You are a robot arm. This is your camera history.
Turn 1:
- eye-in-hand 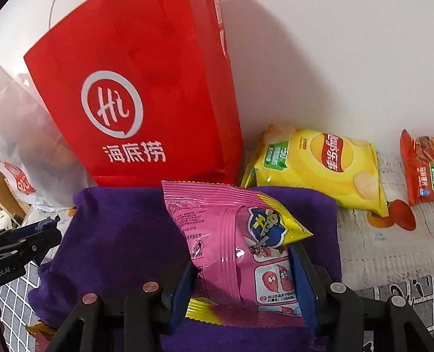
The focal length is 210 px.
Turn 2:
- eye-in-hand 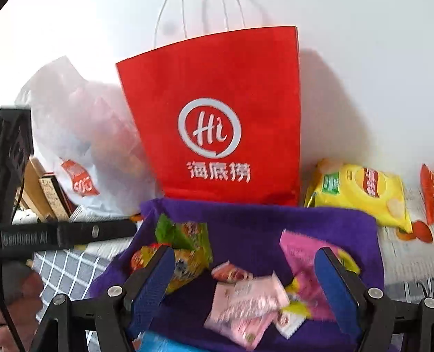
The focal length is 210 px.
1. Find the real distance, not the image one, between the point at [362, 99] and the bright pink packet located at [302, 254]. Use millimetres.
268 millimeters
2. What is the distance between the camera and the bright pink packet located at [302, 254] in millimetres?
197 millimeters
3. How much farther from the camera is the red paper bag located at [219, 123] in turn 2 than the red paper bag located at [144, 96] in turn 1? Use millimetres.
74 millimeters
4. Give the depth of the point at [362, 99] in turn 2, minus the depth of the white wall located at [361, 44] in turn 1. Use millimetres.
83 millimeters
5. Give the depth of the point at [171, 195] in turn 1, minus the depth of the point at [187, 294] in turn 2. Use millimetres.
-107 millimeters
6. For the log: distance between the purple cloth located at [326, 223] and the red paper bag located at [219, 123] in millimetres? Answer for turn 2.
201 millimeters
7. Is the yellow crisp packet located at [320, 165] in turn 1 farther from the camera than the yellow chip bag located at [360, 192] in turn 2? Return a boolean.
False
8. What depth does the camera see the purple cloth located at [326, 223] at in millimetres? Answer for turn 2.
268 millimeters
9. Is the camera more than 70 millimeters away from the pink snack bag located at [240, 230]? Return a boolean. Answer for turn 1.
True
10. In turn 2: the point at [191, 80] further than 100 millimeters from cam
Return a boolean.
True
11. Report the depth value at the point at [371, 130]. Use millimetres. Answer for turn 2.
296 millimeters
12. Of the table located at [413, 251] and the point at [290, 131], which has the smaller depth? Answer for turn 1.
The table located at [413, 251]
